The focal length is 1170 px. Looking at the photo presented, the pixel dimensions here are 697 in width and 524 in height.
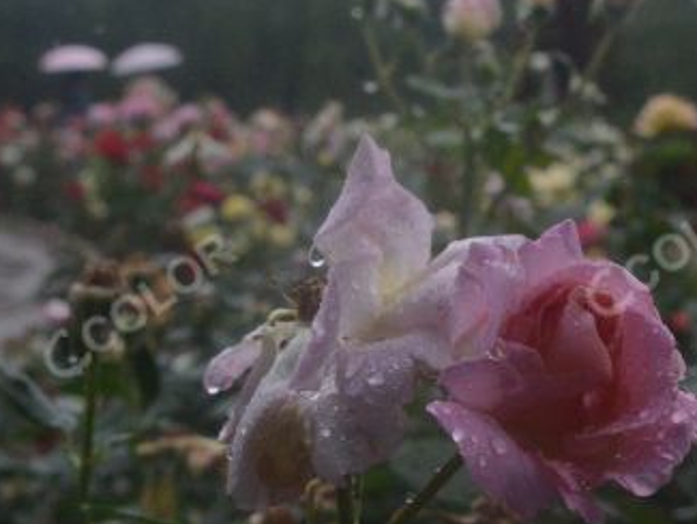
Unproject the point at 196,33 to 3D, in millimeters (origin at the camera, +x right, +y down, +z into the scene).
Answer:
(-242, -367, 1917)

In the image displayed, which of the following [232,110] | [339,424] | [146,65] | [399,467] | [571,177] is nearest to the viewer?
[339,424]

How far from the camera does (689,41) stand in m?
2.45

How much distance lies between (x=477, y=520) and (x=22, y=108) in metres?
2.68

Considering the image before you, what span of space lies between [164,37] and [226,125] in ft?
0.57

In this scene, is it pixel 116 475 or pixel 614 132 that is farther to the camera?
pixel 614 132

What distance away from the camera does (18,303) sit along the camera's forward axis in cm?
263

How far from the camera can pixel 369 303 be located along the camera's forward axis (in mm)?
255

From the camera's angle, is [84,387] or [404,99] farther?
[404,99]

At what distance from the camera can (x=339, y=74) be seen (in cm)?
159

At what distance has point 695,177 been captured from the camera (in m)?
2.12

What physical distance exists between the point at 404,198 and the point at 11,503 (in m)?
0.69

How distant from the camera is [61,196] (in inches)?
100

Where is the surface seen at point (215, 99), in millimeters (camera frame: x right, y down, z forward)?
(-214, -264, 1942)

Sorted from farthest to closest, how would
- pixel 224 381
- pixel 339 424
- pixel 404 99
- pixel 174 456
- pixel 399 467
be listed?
1. pixel 404 99
2. pixel 174 456
3. pixel 399 467
4. pixel 224 381
5. pixel 339 424

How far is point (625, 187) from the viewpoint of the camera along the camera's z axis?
1109 millimetres

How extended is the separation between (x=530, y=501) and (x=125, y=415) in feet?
1.39

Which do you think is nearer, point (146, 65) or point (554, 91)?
point (554, 91)

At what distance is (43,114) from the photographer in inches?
98.2

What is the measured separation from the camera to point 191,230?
1.33 metres

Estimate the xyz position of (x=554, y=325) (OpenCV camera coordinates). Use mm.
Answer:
(42, 13, 235)

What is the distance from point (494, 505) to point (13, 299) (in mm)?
2487

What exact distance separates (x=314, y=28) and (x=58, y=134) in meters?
1.21
